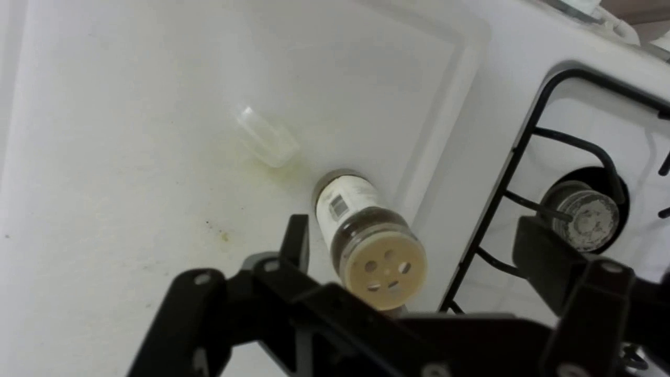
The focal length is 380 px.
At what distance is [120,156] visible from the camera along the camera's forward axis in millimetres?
243

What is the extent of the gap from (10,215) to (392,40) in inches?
10.57

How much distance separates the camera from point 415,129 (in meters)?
0.266

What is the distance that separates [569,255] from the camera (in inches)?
4.95

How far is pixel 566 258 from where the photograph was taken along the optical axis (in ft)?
0.412

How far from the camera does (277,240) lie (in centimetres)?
27.5

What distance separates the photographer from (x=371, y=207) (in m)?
0.189

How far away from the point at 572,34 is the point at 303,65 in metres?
0.220

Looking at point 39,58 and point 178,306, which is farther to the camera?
point 39,58

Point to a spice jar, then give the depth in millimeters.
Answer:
(349,201), 201 millimeters

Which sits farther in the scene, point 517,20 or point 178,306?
point 517,20

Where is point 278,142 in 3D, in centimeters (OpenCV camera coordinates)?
(-3.4, -2.7, 22.2)

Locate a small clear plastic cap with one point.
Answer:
[267, 137]

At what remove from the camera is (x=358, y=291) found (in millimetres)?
172

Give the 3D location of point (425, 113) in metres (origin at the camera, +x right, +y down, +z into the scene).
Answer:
(0.060, -0.052, 0.263)

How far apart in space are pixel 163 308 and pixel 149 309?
0.685ft

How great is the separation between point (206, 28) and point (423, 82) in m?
0.141

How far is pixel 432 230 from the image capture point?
33.6 cm

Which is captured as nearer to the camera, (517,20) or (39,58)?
(39,58)
